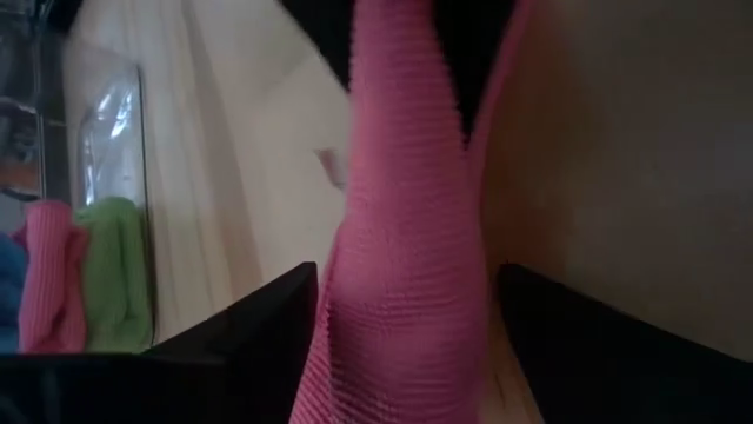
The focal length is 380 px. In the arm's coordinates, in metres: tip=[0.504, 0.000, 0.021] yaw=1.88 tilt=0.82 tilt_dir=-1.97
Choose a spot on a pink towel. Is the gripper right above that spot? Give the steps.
Pink towel: at (53, 242)
Where the gripper would land: (414, 281)
Error right in the picture ≈ -0.220 m
Error up in the picture ≈ 0.021 m
Picture right, in the arm's axes = (cos(yaw), sin(yaw)) = (cos(1.88), sin(1.88)) = (-0.304, 0.953)
Picture up, in the arm's axes = (-sin(yaw), cos(yaw)) = (-0.953, -0.304)
Move = error right × picture right + error up × picture up = -0.220 × (-0.304, 0.953) + 0.021 × (-0.953, -0.304) = (0.047, -0.216) m
Goal = tip + move = (0.504, 0.000) + (0.047, -0.216) = (0.551, -0.216) m
Length of the move = √(0.047² + (-0.216)²) = 0.221 m
Lined up (within 0.02 m)? 0.221 ≥ 0.02, so no
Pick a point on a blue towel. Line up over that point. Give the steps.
Blue towel: at (14, 258)
Where the gripper would land: (414, 281)
Error right in the picture ≈ -0.243 m
Error up in the picture ≈ 0.011 m
Picture right, in the arm's axes = (cos(yaw), sin(yaw)) = (cos(1.88), sin(1.88)) = (-0.304, 0.953)
Picture up, in the arm's axes = (-sin(yaw), cos(yaw)) = (-0.953, -0.304)
Move = error right × picture right + error up × picture up = -0.243 × (-0.304, 0.953) + 0.011 × (-0.953, -0.304) = (0.063, -0.235) m
Goal = tip + move = (0.504, 0.000) + (0.063, -0.235) = (0.567, -0.235) m
Length of the move = √(0.063² + (-0.235)²) = 0.243 m
Lined up already (within 0.02 m)? 0.243 ≥ 0.02, so no
